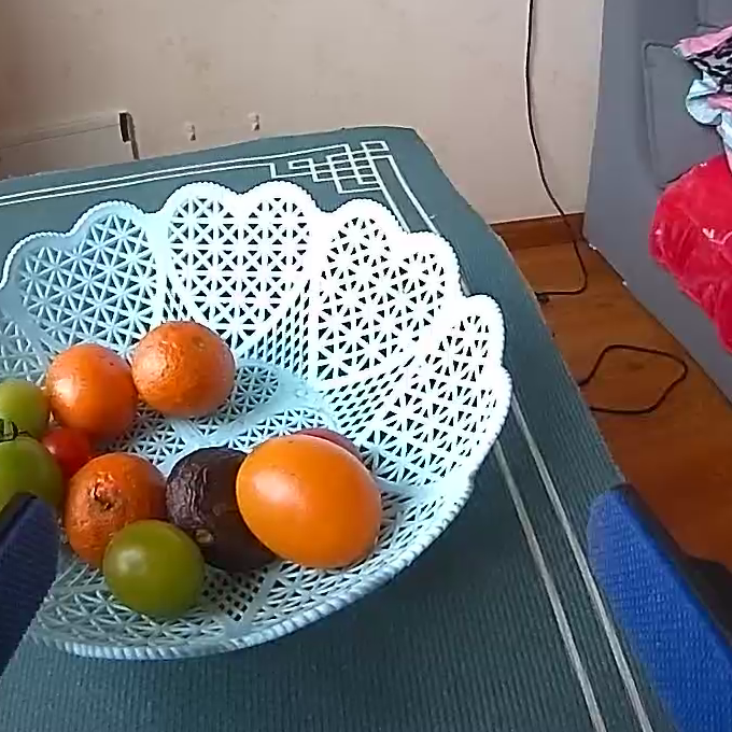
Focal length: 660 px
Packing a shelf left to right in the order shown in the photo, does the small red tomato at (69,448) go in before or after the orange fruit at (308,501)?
before

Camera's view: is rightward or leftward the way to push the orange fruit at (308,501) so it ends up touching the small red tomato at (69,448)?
leftward

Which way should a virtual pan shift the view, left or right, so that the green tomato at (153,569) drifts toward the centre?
left

